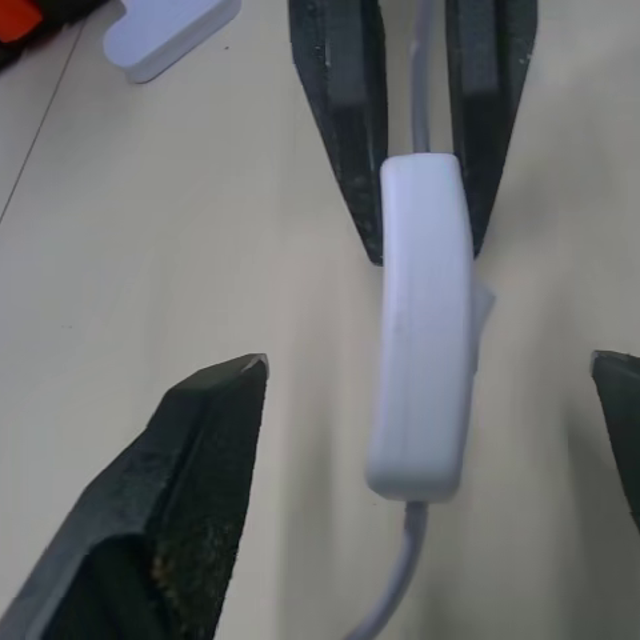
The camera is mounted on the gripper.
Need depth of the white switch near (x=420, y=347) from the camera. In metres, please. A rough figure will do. 0.08 metres
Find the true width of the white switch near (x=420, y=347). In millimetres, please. 15 millimetres
